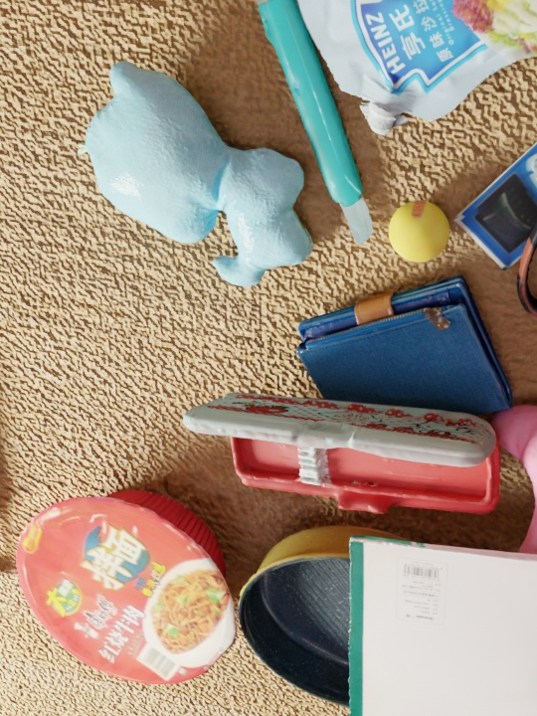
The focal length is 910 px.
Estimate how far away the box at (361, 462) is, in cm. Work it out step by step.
Edges: (183, 424), (499, 452)
Physical size ≈ 22.0 cm
Size in the image = sqrt((499 - 183)^2 + (452 - 424)^2) = 317 px
Depth = focal length * physical size / size in the image = 910 * 22.0 / 317 = 63.2 cm
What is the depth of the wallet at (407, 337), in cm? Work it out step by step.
Edges: (297, 355), (497, 356)
Physical size ≈ 14.2 cm
Size in the image = sqrt((497 - 297)^2 + (356 - 355)^2) = 200 px
Depth = focal length * physical size / size in the image = 910 * 14.2 / 200 = 64.6 cm
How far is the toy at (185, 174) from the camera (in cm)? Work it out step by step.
Edges: (96, 113), (308, 255)
Physical size ≈ 17.2 cm
Size in the image = sqrt((308 - 96)^2 + (255 - 113)^2) = 255 px
Depth = focal length * physical size / size in the image = 910 * 17.2 / 255 = 61.4 cm
